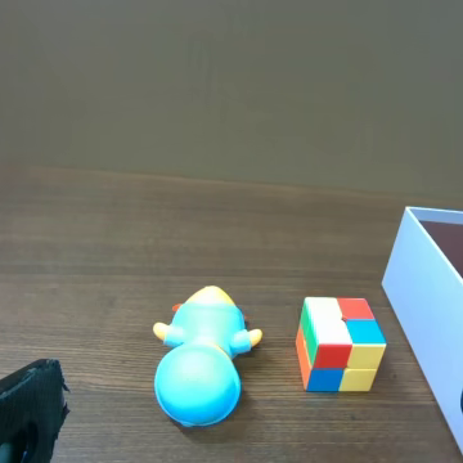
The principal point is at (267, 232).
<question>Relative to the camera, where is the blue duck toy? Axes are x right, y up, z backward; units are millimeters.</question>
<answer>(-41, -91, -247)</answer>
